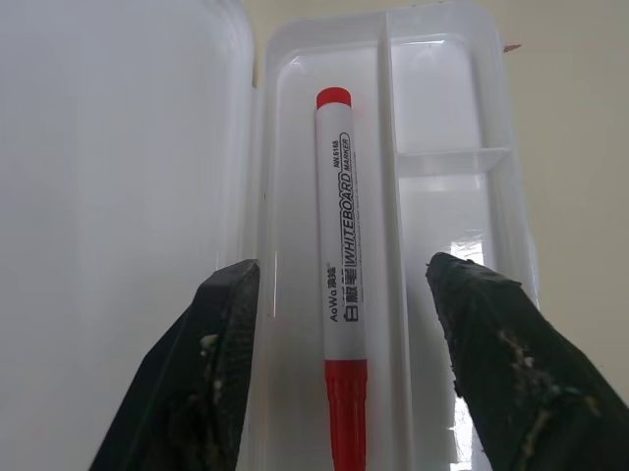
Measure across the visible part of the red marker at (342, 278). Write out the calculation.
Real size ≈ 1.3 cm
Opposite edges: (322, 280), (362, 278)
Apparent size = sqrt((362 - 322)^2 + (280 - 278)^2) = 40 px
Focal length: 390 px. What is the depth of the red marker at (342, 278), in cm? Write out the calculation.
Depth = focal length * real size / apparent size = 390 * 1.3 / 40 = 12.7 cm
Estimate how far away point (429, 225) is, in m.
0.140
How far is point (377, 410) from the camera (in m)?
0.128
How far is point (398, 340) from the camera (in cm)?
13.2
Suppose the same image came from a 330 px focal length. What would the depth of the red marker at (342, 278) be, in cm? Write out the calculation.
Depth = focal length * real size / apparent size = 330 * 1.3 / 40 = 10.7 cm
